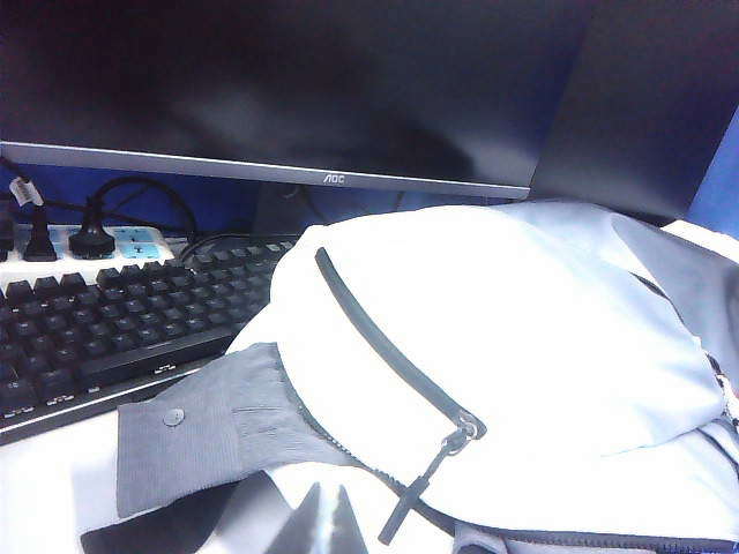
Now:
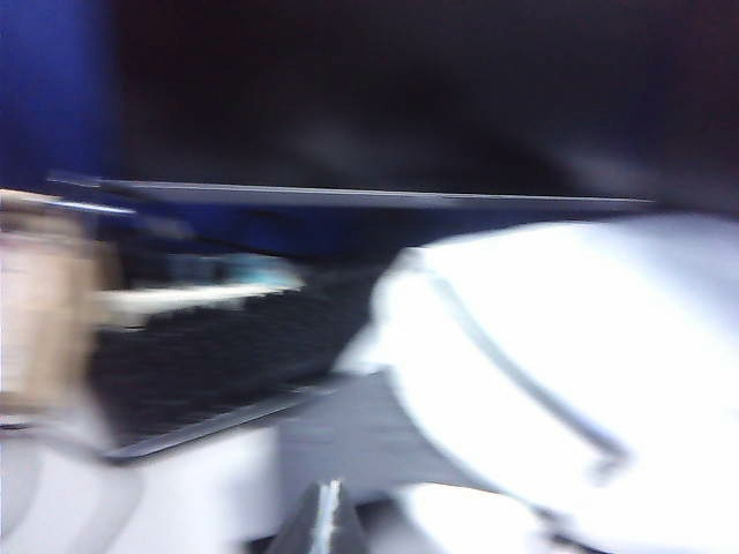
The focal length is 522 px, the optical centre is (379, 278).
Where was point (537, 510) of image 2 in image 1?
[398, 489]
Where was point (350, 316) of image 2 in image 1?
[223, 294]
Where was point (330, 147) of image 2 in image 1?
[204, 110]
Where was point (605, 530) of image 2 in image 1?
[459, 500]
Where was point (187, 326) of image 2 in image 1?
[28, 300]
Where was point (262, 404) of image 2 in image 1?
[115, 387]
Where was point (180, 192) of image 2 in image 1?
[22, 147]
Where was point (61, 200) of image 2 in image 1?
out of view
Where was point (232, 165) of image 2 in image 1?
[86, 121]
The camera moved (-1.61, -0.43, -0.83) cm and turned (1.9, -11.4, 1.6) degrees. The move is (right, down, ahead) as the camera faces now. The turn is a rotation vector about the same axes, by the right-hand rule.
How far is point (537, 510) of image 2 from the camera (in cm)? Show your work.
Same point in image 1: (398, 489)
Lens distortion: small
Without the rotation = (398, 489) rotated by (-1.9, 11.4, -1.6) degrees = (512, 514)
Parallax in x = 512 - 537 = -25 px
Pixels from centre = 512 - 379 = 133 px
Depth = (focal length * move right - pixels from centre * move ahead) / parallax = (522 * (-1.61) - 133 * (-0.83)) / (-25) = (-840.42 - (-110.39)) / (-25) = -730.03 / (-25) = 29.2 cm
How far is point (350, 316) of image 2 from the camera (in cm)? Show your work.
Same point in image 1: (223, 294)
Lens distortion: small
Without the rotation = (223, 294) rotated by (-1.9, 11.4, -1.6) degrees = (332, 313)
Parallax in x = 332 - 350 = -18 px
Pixels from centre = 332 - 379 = -47 px
Depth = (focal length * move right - pixels from centre * move ahead) / parallax = (522 * (-1.61) - (-47) * (-0.83)) / (-18) = (-840.42 - 39.01) / (-18) = -879.43 / (-18) = 48.9 cm
